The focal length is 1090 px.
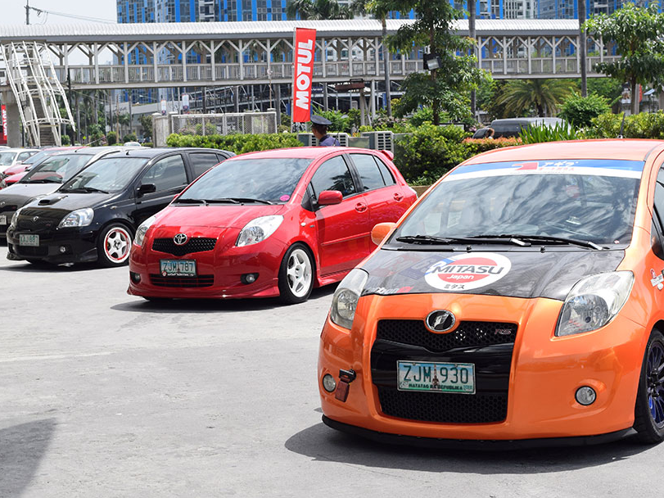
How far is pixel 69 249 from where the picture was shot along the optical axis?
14.3 metres

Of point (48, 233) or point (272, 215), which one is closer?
point (272, 215)

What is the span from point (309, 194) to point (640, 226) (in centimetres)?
574

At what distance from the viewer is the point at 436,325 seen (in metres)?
5.10

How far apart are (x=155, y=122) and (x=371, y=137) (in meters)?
19.3

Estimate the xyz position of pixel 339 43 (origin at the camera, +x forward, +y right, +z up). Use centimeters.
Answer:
(6386, 43, 1205)

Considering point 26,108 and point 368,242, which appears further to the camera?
point 26,108

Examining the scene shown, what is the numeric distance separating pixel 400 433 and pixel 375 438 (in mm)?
160

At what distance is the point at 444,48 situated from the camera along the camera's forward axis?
1196 inches

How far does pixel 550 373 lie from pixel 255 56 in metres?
61.2

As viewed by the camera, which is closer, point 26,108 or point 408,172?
point 408,172

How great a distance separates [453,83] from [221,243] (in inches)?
839

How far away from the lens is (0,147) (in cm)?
5023

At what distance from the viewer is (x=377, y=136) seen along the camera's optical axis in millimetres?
22513

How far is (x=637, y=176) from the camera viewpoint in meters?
6.12

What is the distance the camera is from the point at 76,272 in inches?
566

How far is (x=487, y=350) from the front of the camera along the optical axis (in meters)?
5.01

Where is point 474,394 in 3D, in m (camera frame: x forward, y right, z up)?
(5.05, 0.66, -0.67)

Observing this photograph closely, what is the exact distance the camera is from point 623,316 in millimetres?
5132

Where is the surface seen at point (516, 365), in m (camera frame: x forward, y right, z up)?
(4.95, 0.84, -0.53)

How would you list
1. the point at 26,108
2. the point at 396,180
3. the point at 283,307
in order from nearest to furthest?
1. the point at 283,307
2. the point at 396,180
3. the point at 26,108

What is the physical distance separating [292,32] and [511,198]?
56.8 meters

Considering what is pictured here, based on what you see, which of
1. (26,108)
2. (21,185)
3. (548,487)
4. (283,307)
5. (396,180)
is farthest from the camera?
(26,108)
